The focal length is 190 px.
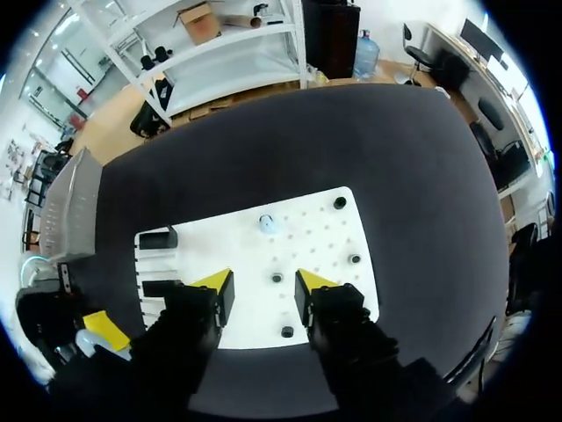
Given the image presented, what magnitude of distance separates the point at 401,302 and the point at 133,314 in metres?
0.37

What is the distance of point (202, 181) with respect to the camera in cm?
23.4

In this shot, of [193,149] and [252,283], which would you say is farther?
[193,149]

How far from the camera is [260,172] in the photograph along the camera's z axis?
0.23 meters

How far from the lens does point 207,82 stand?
1.25 meters

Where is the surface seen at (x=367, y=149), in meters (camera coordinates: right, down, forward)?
(0.129, -0.074, 0.214)

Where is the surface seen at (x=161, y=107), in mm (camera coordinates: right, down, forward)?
(-872, -779, 1151)

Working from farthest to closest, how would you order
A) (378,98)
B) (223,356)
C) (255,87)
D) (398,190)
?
1. (255,87)
2. (378,98)
3. (398,190)
4. (223,356)

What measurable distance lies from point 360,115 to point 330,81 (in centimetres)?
139.8

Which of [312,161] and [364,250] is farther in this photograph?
[312,161]

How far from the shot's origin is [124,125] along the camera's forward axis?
5.124ft

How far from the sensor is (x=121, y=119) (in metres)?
1.64

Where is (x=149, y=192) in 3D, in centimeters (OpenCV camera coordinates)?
(-18.7, -2.0, 24.5)

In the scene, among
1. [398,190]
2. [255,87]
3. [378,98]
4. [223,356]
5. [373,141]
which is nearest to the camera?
[223,356]

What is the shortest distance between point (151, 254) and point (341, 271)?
0.771 ft

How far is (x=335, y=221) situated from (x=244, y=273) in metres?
0.11

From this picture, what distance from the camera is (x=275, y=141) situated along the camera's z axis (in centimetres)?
23.6

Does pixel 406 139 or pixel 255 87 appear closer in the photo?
pixel 406 139

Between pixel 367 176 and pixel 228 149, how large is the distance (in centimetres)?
18.5

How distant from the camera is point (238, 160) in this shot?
235 millimetres

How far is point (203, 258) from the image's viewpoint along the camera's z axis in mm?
197

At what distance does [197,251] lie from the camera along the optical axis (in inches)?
7.89
